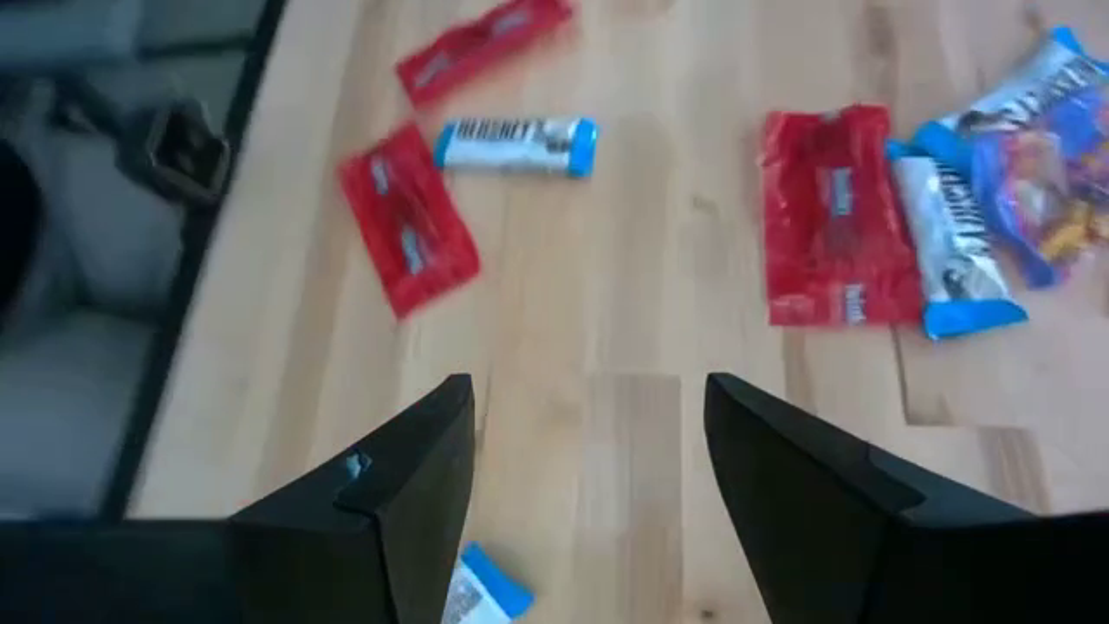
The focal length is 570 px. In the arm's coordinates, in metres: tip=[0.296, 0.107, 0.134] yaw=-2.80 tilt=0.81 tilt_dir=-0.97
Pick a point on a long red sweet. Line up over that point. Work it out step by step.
Long red sweet: pixel (479, 42)
Where the gripper would land: (666, 484)
Offset right in the picture ≈ -0.090 m
Offset up in the picture ≈ 0.253 m
Picture right, in the arm's axes = (cos(yaw), sin(yaw)) = (cos(-2.80), sin(-2.80)) = (-0.942, -0.335)
Picture up, in the arm's axes = (-sin(yaw), cos(yaw)) = (0.335, -0.942)
Move = offset right × picture right + offset up × picture up = -0.090 × (-0.942, -0.335) + 0.253 × (0.335, -0.942) = (0.170, -0.208) m
Goal = tip + move = (0.296, 0.107) + (0.170, -0.208) = (0.466, -0.101) m
Distance to move = √(0.170² + (-0.208)²) = 0.269 m
Lined up before moving (within 0.02 m)? 0.269 ≥ 0.02, so no
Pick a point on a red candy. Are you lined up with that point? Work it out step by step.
Red candy: pixel (841, 253)
Where the gripper would land: (666, 484)
Offset right in the picture ≈ 0.083 m
Offset up in the picture ≈ 0.094 m
Picture right, in the arm's axes = (cos(yaw), sin(yaw)) = (cos(-2.80), sin(-2.80)) = (-0.942, -0.335)
Picture up, in the arm's axes = (-sin(yaw), cos(yaw)) = (0.335, -0.942)
Move = offset right × picture right + offset up × picture up = 0.083 × (-0.942, -0.335) + 0.094 × (0.335, -0.942) = (-0.047, -0.116) m
Goal = tip + move = (0.296, 0.107) + (-0.047, -0.116) = (0.249, -0.009) m
Distance to move = √((-0.047)² + (-0.116)²) = 0.125 m
Lined up (within 0.02 m)? 0.125 ≥ 0.02, so no
